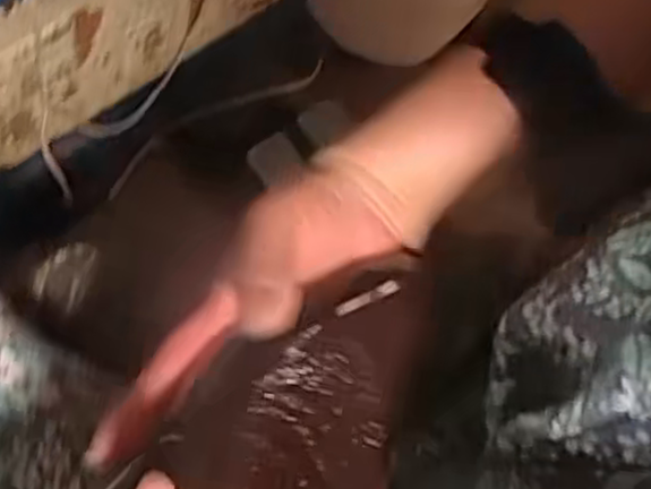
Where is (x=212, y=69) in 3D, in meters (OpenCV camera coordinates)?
(-0.182, -0.282, 1.376)

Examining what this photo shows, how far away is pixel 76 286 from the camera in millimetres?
586

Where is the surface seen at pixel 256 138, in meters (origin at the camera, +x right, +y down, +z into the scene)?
(-0.116, -0.176, 1.439)

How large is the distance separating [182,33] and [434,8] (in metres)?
0.544

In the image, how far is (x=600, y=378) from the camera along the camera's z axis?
0.256 metres

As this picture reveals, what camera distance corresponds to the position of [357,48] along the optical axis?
5.086ft

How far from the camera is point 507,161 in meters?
0.399

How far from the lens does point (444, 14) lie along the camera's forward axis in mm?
1515

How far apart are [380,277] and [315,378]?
6.1cm

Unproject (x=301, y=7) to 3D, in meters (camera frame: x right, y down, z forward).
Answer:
(-0.042, -0.403, 1.471)

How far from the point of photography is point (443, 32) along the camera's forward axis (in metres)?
1.549

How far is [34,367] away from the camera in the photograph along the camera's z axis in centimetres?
44.9

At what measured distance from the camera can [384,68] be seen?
4.919 feet

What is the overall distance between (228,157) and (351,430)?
111.6 cm

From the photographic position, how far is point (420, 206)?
0.396 metres
